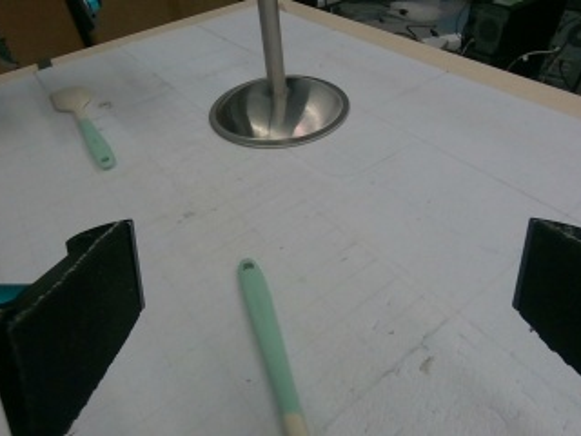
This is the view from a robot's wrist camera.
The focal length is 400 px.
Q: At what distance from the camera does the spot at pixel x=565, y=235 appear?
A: Roughly 0.076 metres.
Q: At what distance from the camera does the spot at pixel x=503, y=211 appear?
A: Roughly 0.287 metres.
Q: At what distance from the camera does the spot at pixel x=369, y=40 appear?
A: Roughly 0.545 metres.
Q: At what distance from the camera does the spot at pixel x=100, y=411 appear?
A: Roughly 0.205 metres.
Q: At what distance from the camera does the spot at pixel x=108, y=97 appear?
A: Roughly 0.471 metres.
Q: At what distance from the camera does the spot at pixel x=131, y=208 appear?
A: Roughly 0.320 metres.
